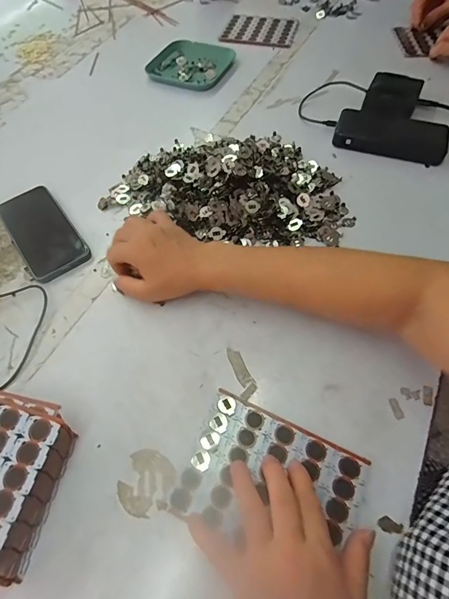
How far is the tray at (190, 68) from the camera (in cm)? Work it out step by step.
Edges: (151, 59), (224, 73)
True size ≈ 14.5 cm
Apparent size = sqrt((224 - 151)^2 + (73 - 59)^2) = 74 px
Focal length ≈ 360 px
Distance from the camera = focal length * true size / apparent size = 360 * 14.5 / 74 = 70.5 cm
